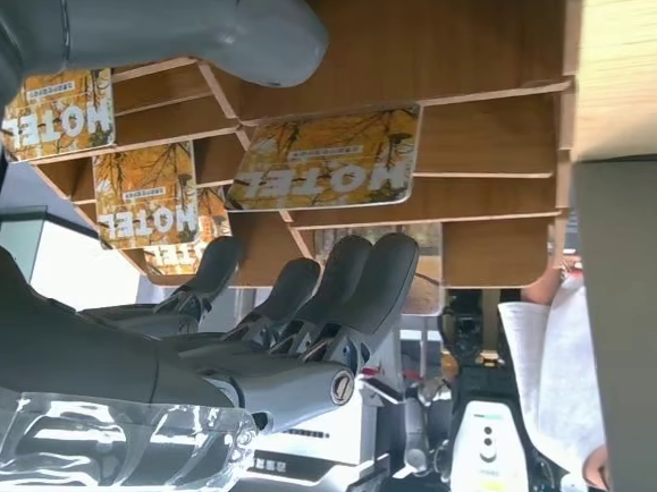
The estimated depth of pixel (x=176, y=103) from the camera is 16.4 centimeters.
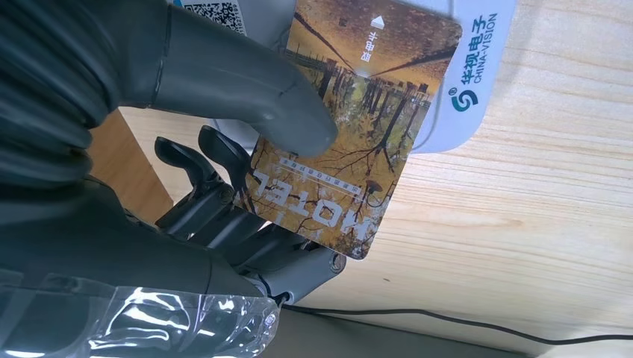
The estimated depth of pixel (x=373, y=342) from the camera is 36.7 centimeters.
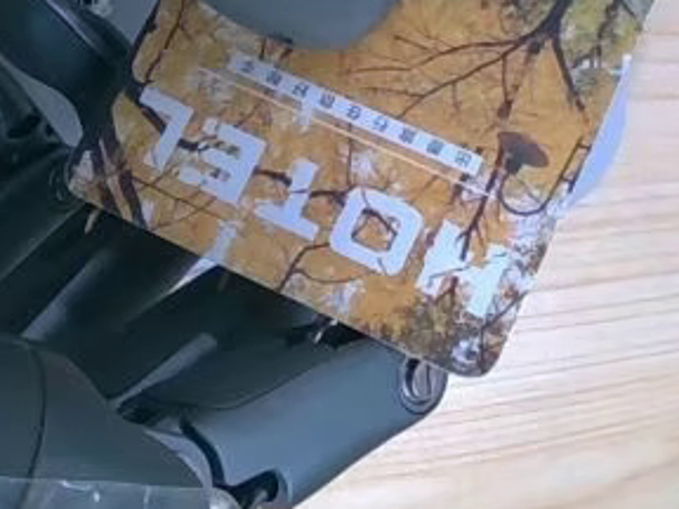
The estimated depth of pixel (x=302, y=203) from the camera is 12.8 centimeters.
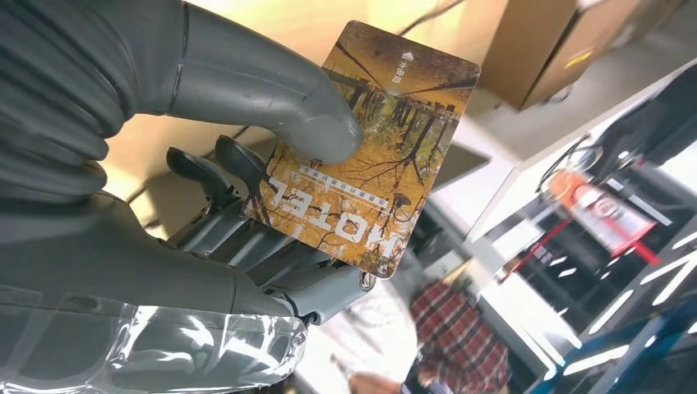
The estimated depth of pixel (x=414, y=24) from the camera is 51.7 centimeters.
